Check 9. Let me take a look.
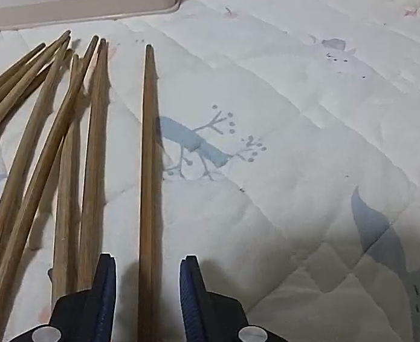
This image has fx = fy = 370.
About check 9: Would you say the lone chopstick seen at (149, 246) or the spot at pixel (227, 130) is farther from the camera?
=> The spot at pixel (227, 130)
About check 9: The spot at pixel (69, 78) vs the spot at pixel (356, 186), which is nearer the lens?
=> The spot at pixel (356, 186)
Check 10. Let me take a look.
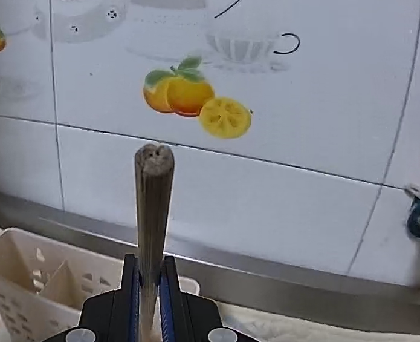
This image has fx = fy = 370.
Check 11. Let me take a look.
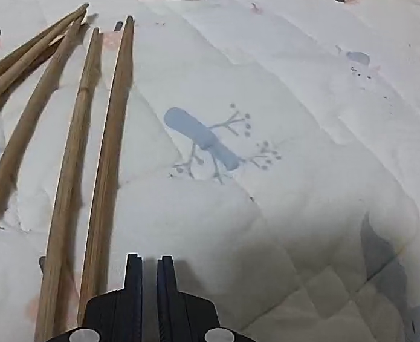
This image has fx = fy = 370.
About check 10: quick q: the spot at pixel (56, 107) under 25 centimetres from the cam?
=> Nope
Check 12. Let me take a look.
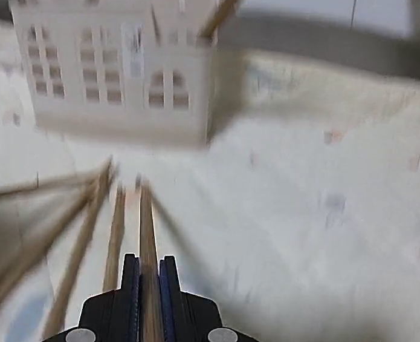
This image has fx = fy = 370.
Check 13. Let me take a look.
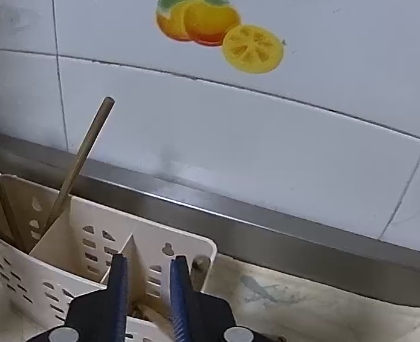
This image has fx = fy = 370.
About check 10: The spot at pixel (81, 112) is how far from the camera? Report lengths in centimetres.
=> 35.4 centimetres
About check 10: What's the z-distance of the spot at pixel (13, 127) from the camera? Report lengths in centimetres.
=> 38.1 centimetres
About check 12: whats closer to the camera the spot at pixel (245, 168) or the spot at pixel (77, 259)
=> The spot at pixel (77, 259)
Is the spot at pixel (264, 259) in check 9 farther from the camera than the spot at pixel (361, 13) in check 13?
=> Nope
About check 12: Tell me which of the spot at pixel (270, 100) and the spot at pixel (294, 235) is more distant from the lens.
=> The spot at pixel (270, 100)
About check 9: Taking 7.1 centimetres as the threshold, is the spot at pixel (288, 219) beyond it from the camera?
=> Yep
